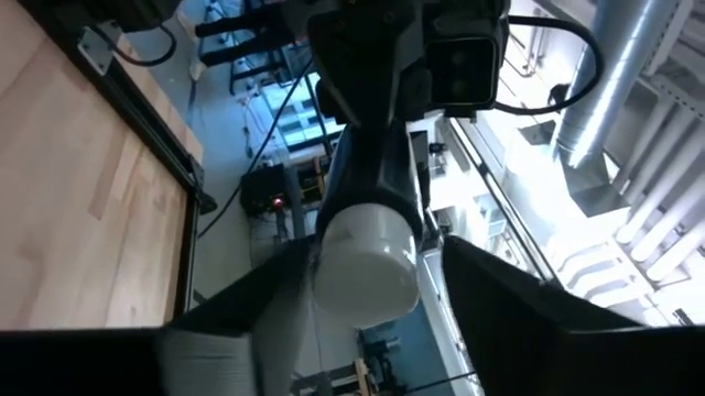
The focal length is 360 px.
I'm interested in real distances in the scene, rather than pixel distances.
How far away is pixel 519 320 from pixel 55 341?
0.228 ft

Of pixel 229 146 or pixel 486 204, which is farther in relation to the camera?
pixel 486 204

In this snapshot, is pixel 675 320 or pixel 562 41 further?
pixel 562 41

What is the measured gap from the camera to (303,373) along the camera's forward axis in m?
3.357

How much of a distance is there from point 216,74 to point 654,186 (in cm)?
388.0

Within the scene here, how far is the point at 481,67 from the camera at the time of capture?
22.3cm

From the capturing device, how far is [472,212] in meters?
4.511

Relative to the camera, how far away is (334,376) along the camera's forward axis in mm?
3126

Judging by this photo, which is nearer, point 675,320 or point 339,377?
point 675,320

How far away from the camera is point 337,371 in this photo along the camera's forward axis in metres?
3.093

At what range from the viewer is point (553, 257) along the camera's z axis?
283.2 cm

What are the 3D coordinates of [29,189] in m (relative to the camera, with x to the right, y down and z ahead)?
(-0.348, -0.006, 0.385)

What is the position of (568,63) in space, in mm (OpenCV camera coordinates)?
(1742, -1054, 2841)

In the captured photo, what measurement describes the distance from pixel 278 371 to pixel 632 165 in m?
2.948

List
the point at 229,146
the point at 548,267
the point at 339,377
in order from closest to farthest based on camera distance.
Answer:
the point at 548,267 → the point at 339,377 → the point at 229,146

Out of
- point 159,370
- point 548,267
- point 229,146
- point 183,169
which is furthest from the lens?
point 229,146

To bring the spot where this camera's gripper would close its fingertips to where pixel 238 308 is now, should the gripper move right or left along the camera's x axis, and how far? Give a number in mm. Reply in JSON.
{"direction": "left", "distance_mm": 31}

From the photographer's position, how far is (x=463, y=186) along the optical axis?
4.553 meters

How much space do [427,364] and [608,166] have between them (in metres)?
2.543

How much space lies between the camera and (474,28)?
8.82 inches

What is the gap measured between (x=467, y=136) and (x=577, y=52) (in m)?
1.331

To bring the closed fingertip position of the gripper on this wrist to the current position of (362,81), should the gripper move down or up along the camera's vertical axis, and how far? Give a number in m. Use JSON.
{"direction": "up", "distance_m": 0.070}

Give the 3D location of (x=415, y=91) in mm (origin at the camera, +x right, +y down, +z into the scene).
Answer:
(41, -66, 229)

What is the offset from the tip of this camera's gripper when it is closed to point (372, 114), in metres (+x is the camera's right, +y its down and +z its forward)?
(-0.001, -0.052, 0.041)

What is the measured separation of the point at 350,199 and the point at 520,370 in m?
0.059

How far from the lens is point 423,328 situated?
3.996 metres

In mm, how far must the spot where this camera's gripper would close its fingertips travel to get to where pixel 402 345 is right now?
4152
